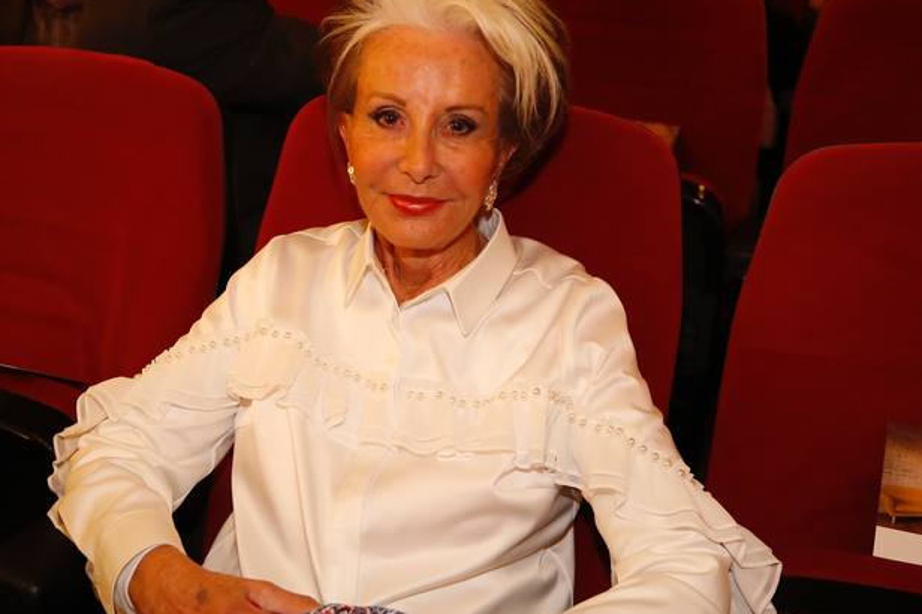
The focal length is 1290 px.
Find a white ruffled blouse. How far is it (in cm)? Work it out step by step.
Position in the image: (437, 475)
Edges: (104, 384), (771, 608)
Size in pixels = √((771 - 104)² + (608 - 384)²) = 704 px
Physical size ≈ 52.9 cm
Depth = focal length · physical size / size in pixels = 1290 · 52.9 / 704 = 96.9 cm
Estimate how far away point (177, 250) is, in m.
1.21
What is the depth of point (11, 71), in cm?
129.1
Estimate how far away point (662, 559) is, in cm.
88.8
